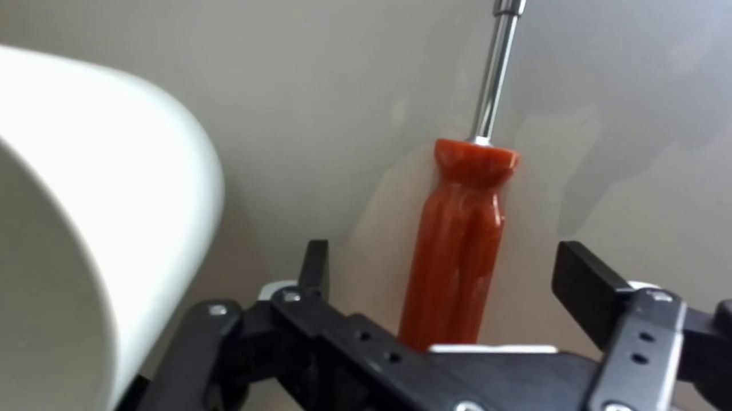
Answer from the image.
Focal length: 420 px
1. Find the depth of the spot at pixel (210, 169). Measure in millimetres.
Depth: 138 mm.
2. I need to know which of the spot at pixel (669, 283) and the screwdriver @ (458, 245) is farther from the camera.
The spot at pixel (669, 283), I'd say.
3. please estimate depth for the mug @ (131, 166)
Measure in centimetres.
The depth is 8.1 cm.
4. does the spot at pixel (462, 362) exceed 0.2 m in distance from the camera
No
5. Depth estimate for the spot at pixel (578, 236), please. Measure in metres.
The depth is 0.178 m.
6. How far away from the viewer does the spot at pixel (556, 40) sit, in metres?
Roughly 0.155 m from the viewpoint.
